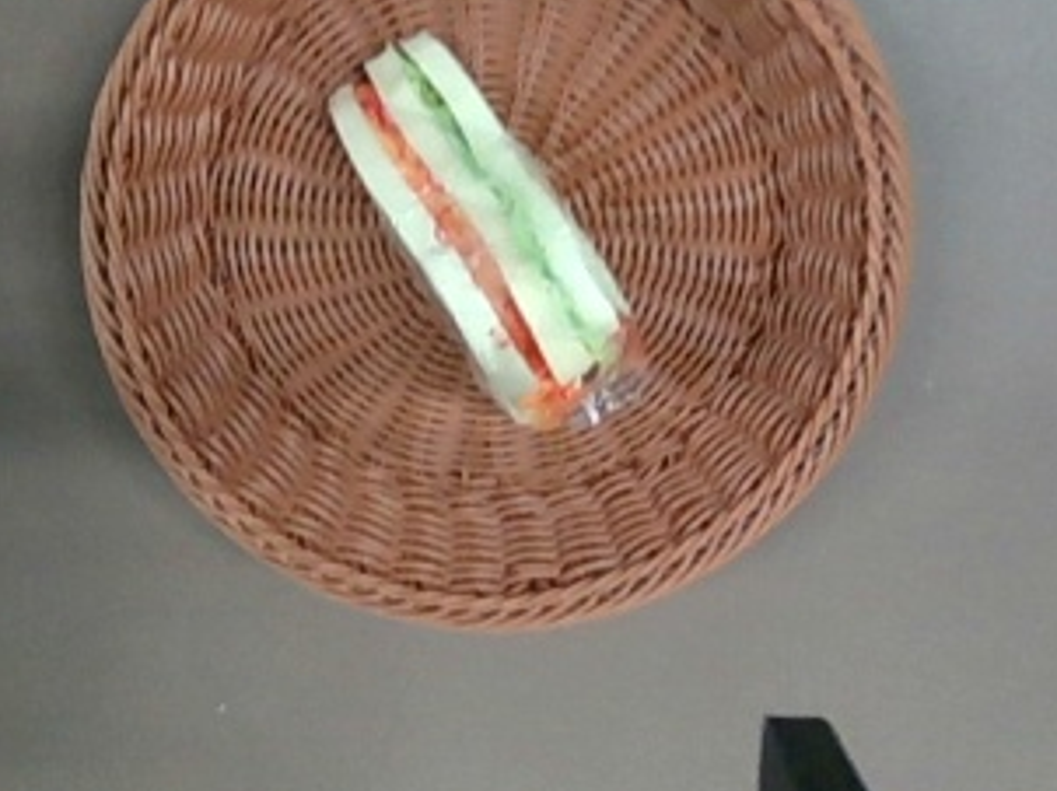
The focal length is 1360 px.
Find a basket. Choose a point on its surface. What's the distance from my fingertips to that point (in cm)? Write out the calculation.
Where the fingertips would meet: pixel (370, 736), depth: about 16.3 cm
Basket: pixel (645, 22), depth: about 50.5 cm
Forward = object depth - fingertip depth = 50.5 - 16.3 = 34.2 cm
Right of the fingertips: about 7.7 cm
Down from the fingertips: about -15.6 cm
Distance = sqrt(forward^2 + right^2 + down^2) = sqrt(34.2^2 + 7.7^2 + (-15.6)^2) = 38.4 cm
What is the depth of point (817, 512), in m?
0.56
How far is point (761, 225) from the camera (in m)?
0.52
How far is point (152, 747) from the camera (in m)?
0.59
